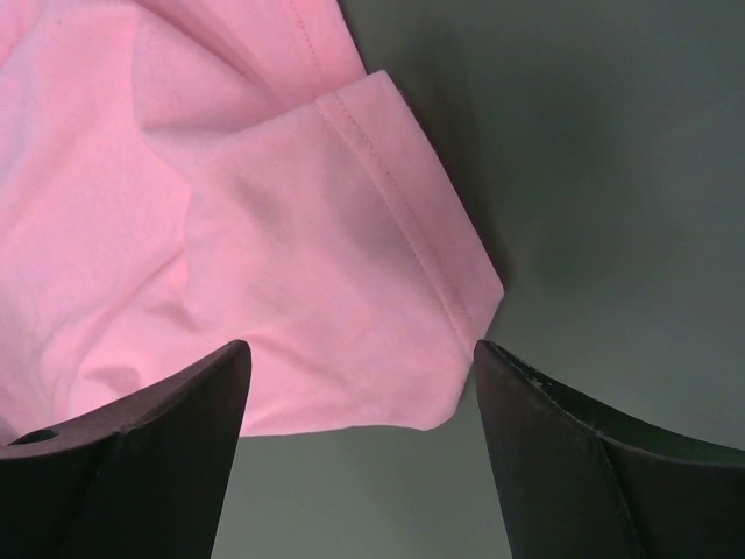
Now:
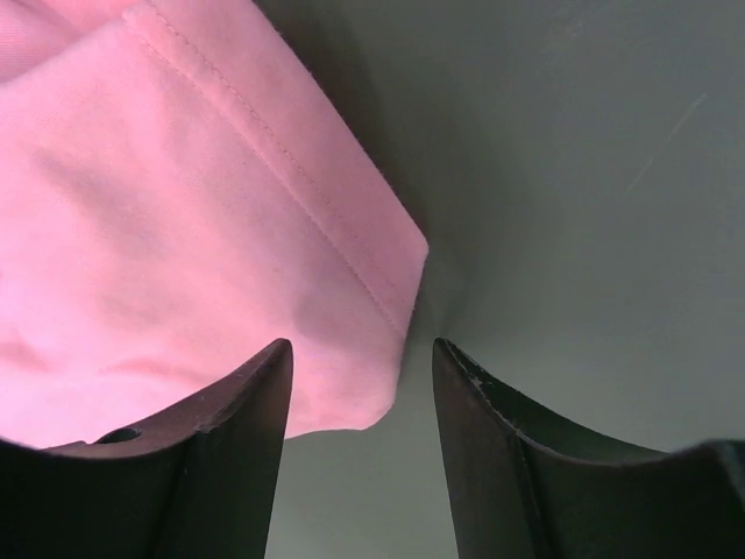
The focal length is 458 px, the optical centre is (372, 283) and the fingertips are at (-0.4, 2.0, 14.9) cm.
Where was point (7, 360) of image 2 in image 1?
[167, 317]
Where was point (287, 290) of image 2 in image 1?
[384, 305]
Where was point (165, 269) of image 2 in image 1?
[298, 272]
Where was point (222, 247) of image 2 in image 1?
[344, 264]
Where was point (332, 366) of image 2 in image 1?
[407, 373]
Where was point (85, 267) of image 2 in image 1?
[241, 262]
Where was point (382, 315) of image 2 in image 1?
[457, 340]
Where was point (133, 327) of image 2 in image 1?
[263, 311]
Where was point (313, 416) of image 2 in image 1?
[384, 411]
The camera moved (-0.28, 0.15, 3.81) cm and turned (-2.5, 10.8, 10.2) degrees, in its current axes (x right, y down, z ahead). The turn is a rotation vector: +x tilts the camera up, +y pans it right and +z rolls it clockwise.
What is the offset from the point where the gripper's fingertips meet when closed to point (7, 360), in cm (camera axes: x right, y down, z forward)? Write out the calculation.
Same point in image 1: (167, 317)
Lens distortion: small
Corrected for the turn = (167, 317) rotated by (2.5, -10.8, -10.2) degrees = (63, 347)
Parallax in x = 63 - 7 = 56 px
Pixels from centre = 63 - 372 = -309 px
Depth = (focal length * move right - pixels from centre * move ahead) / parallax = (458 * (-0.28) - (-309) * 3.81) / 56 = (-128.24 - (-1177.29)) / 56 = 1049.05 / 56 = 18.7 cm
Right of the camera ≈ -15.1 cm
Down from the camera ≈ 3.2 cm
Offset = (right, down, depth) - fingertips = (-15.1, 3.2, 18.7) - (-0.4, 2.0, 14.9) = (-14.7, 1.2, 3.8) cm
If I closed now, would that point be between the fingertips? no
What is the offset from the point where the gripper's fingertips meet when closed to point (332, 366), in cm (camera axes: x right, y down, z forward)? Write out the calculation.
Same point in image 1: (407, 373)
Lens distortion: small
Corrected for the turn = (407, 373) rotated by (2.5, -10.8, -10.2) degrees = (334, 353)
Parallax in y = 353 - 366 = -13 px
Pixels from centre = 353 - 283 = 70 px
Depth = (focal length * move down - pixels from centre * move ahead) / parallax = (458 * 0.15 - 70 * 3.81) / (-13) = (68.7 - 266.7) / (-13) = -198 / (-13) = 15.2 cm
Right of the camera = (x - centre x) * depth / focal length = (332 - 372) * 15.2 / 458 = -1.3 cm
Down from the camera = (y - centre y) * depth / focal length = (366 - 283) * 15.2 / 458 = 2.8 cm
Offset = (right, down, depth) - fingertips = (-1.3, 2.8, 15.2) - (-0.4, 2.0, 14.9) = (-0.9, 0.8, 0.3) cm
If I closed now, would that point be between the fingertips? yes
